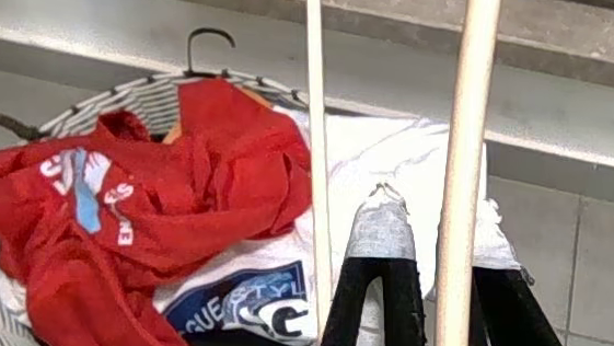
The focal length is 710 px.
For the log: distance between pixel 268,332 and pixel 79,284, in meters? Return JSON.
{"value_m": 0.156}
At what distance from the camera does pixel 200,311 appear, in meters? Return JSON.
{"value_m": 0.566}
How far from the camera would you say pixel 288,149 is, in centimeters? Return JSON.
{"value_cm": 61.5}
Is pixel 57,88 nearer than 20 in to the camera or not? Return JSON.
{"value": false}
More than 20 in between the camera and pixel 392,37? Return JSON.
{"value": true}
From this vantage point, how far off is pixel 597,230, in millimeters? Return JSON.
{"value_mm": 958}
